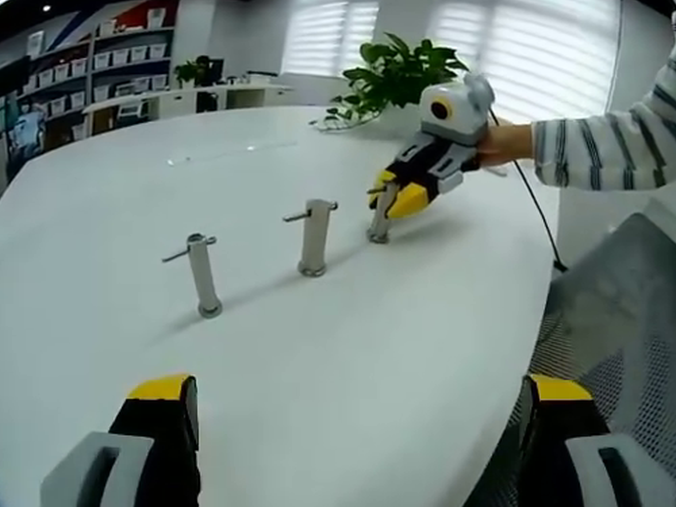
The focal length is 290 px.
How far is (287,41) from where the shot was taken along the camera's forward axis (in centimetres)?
343.3

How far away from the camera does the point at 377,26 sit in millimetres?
2373

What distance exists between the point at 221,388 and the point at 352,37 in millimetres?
3687

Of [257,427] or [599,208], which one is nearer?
[257,427]

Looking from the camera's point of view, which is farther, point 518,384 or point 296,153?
point 296,153

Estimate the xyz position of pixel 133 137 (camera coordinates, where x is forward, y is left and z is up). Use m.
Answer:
(0.610, 0.585, 0.327)

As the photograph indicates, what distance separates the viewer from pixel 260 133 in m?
0.686

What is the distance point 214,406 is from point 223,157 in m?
0.465

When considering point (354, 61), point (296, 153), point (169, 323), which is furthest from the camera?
point (354, 61)

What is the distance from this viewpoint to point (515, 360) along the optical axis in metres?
0.194

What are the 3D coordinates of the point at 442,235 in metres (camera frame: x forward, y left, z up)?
(0.353, -0.135, 0.023)

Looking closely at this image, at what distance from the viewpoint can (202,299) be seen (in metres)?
0.188

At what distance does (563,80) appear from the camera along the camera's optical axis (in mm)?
1424

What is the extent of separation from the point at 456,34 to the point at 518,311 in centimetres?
277.0

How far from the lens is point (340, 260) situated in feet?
0.908

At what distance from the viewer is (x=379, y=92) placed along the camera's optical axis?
771 millimetres

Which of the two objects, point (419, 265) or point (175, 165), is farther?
point (175, 165)

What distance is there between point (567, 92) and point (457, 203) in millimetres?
2214

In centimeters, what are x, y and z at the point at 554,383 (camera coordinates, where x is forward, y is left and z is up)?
(8.0, -8.5, -5.1)

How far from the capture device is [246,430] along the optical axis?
0.133m

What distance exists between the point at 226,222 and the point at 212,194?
0.084 metres

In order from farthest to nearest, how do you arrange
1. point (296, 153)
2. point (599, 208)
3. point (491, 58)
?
point (491, 58) → point (599, 208) → point (296, 153)

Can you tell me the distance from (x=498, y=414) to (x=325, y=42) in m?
4.043
